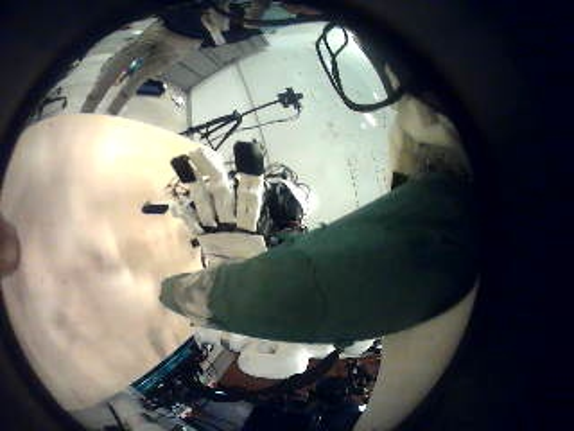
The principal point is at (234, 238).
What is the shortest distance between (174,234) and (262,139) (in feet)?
3.03

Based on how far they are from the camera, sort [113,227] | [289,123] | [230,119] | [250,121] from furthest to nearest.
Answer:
[250,121]
[289,123]
[230,119]
[113,227]

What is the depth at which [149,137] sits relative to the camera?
12.26 inches

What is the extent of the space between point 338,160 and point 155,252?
41.36 inches

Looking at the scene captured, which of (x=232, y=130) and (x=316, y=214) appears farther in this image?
(x=316, y=214)

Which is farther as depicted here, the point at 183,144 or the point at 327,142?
the point at 327,142

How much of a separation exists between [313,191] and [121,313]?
1.02m

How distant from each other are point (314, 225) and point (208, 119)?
1.48 metres

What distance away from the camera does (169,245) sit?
0.37 meters

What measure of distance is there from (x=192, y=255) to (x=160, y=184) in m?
0.25

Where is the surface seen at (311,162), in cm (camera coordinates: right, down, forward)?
(48.5, -48.9, 71.6)

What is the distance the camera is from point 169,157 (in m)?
0.38

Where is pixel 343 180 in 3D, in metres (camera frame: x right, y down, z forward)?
(0.660, -0.358, 0.638)

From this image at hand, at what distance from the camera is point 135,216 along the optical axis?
288mm

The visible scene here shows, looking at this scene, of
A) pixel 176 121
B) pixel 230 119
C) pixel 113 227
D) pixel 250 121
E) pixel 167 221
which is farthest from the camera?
pixel 176 121

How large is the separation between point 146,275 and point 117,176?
26.0cm

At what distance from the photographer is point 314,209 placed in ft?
2.46

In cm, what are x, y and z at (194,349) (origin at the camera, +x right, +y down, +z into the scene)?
(-15.9, 43.3, 42.1)

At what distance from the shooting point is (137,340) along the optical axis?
0.23 m

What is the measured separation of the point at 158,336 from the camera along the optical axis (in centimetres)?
28.7

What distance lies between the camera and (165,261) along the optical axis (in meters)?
0.35

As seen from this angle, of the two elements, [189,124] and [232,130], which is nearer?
[232,130]

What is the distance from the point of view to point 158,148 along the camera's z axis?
34.1 centimetres
